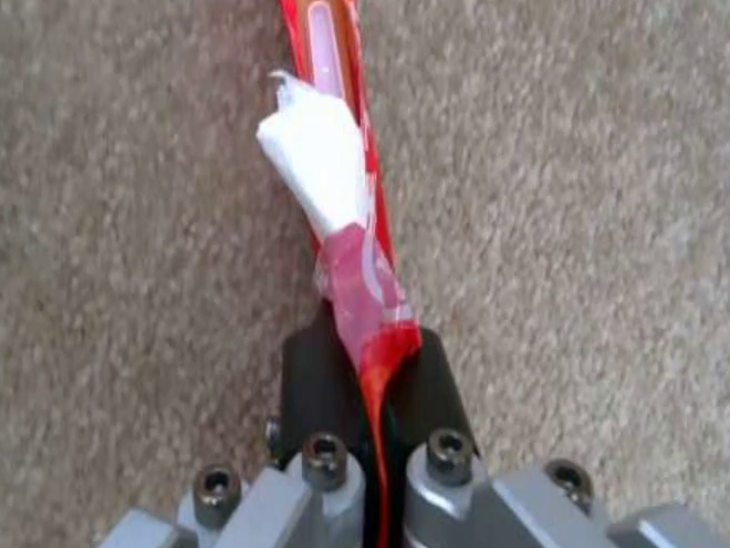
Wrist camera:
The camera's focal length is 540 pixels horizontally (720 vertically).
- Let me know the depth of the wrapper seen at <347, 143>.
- 12.9 centimeters
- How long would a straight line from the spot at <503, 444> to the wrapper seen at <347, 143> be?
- 9.0 centimeters
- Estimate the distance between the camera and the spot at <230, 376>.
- 13.8 centimeters
